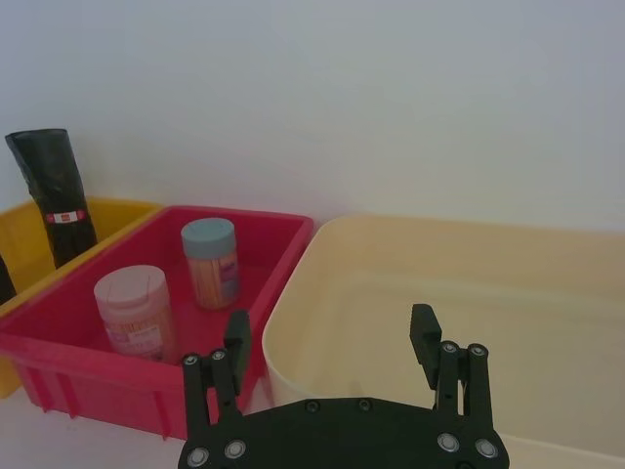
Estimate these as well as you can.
Operator: Along the viewing direction, how far away is the beige tub seen at 330,331, in metres? Digits only.
Robot: 0.343
Operator: Which is closer to the camera if you compare the spot at pixel 580,236 and the spot at pixel 578,77?
Robot: spot at pixel 578,77
Operator: Judging by depth only, is the spot at pixel 67,95 nearer to the viewer than the spot at pixel 300,357? (yes/no)
Robot: no
Operator: Where along the depth axis is the spot at pixel 233,215, counting from the camera, in metres? Digits only.
Robot: 0.418
Operator: Distance of the spot at pixel 160,51 relative to the beige tub seen at 330,331, in metres? Digits only.
Robot: 0.322
Operator: Distance from camera to the spot at pixel 160,51: does it exceed 0.3 m? (yes/no)
Robot: yes
